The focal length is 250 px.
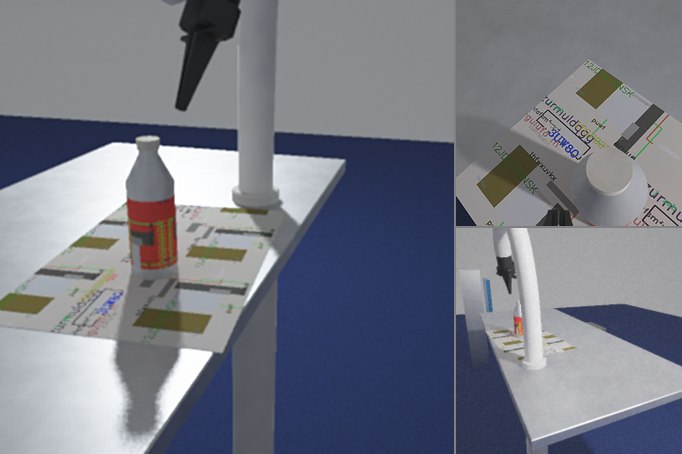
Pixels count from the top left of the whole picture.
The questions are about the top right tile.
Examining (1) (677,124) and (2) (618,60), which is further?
(2) (618,60)

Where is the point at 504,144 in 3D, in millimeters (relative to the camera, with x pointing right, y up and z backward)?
(-99, -49, -386)

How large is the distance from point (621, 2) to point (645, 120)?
0.257 metres

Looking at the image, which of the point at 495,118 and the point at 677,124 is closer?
the point at 677,124

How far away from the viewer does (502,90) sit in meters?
0.435

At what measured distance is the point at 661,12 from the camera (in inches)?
18.48

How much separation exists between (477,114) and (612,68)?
0.784 ft

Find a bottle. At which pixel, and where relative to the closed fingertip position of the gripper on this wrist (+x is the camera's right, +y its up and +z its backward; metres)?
(609, 181), offset (0.031, 0.008, -0.041)

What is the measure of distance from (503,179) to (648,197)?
20.0 centimetres

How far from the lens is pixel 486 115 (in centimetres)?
41.6

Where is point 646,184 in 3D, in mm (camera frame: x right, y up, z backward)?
(64, -59, -209)

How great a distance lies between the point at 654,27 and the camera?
45.5 cm

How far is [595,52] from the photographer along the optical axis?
44.6 cm

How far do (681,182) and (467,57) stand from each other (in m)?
0.423

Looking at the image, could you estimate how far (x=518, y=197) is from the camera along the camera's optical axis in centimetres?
34.7

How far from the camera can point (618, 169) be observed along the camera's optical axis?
0.164m

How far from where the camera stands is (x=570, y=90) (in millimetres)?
416

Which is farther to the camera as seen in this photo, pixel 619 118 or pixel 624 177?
pixel 619 118
